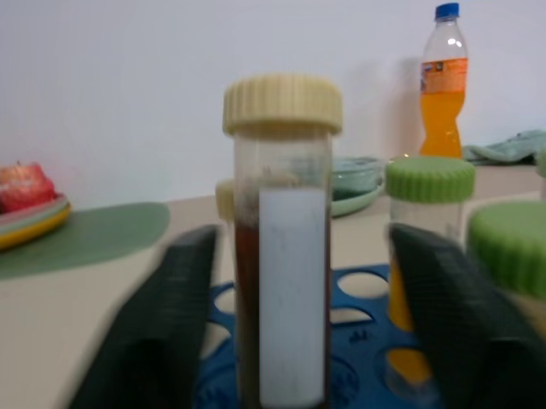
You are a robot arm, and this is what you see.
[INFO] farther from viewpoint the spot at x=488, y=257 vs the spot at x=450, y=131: the spot at x=450, y=131
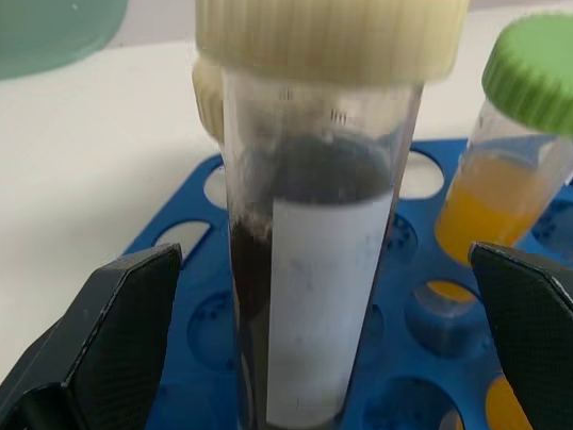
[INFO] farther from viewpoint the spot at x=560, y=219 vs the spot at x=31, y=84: the spot at x=31, y=84
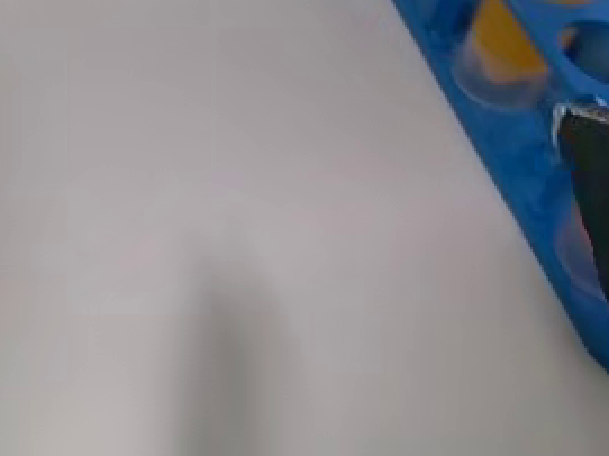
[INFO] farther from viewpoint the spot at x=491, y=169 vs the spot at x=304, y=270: the spot at x=491, y=169
